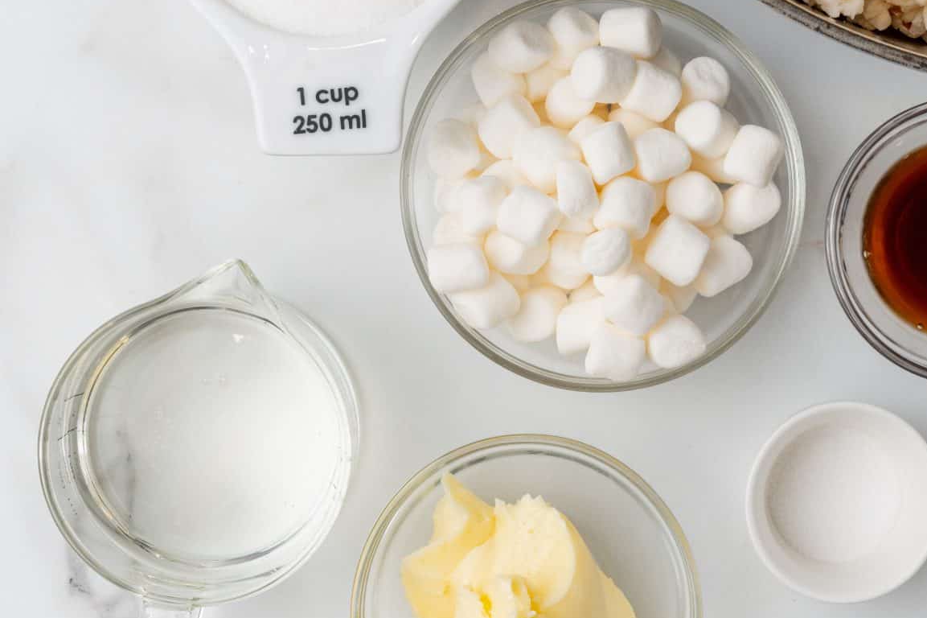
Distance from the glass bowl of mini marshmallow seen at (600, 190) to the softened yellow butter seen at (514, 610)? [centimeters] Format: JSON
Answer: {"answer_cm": 10.2}
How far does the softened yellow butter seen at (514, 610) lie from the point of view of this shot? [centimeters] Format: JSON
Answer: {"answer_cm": 50.1}
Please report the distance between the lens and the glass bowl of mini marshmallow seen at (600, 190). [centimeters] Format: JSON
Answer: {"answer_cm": 51.5}
